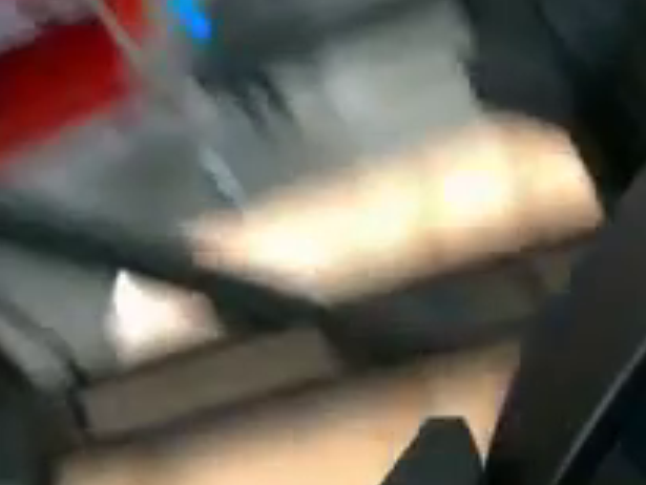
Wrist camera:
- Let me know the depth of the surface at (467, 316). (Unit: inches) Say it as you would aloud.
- Twenty inches.
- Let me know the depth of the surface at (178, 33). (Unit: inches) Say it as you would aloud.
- Forty inches.
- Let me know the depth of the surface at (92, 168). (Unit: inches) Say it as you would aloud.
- Ninety inches.
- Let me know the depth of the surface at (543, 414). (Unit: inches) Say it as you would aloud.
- Three inches.
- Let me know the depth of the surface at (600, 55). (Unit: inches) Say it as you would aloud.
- Fifteen inches.
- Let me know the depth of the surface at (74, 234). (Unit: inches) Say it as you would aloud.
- Nineteen inches.
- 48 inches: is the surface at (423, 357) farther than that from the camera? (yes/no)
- No.
